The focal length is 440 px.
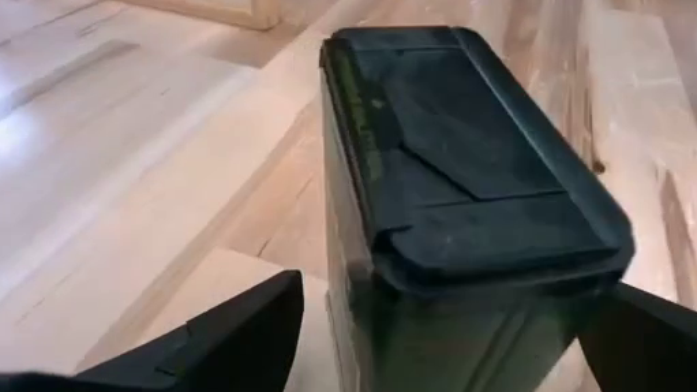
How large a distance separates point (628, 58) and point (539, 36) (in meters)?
0.06

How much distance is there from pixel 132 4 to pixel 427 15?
0.19m

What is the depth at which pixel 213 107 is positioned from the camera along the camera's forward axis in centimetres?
21.4

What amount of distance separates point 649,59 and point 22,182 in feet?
1.07

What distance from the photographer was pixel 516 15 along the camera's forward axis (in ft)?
1.00

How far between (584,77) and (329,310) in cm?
20.5

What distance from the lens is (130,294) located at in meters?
0.14

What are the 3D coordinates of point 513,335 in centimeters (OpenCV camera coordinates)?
(2.3, 1.9, 5.9)

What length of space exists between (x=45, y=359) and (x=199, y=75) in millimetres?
154

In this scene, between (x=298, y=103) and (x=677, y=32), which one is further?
(x=677, y=32)

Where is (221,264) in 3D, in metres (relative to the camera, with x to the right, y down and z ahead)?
(-0.041, 0.022, 0.147)

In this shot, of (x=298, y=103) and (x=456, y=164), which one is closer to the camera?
(x=456, y=164)

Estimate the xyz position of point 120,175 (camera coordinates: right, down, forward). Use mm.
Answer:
(-87, -8, 178)

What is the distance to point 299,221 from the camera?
0.534 feet

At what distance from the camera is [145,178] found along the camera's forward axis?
0.18 meters

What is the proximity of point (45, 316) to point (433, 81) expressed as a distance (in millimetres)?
127

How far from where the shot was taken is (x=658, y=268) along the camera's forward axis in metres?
0.14

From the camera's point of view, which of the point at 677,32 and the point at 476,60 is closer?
the point at 476,60

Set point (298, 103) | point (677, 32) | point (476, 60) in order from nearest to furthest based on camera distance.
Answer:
1. point (476, 60)
2. point (298, 103)
3. point (677, 32)

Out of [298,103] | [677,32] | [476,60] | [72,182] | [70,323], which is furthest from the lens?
[677,32]

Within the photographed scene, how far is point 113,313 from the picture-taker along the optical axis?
0.13 m

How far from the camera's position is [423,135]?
0.219 feet

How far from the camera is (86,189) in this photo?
0.17m
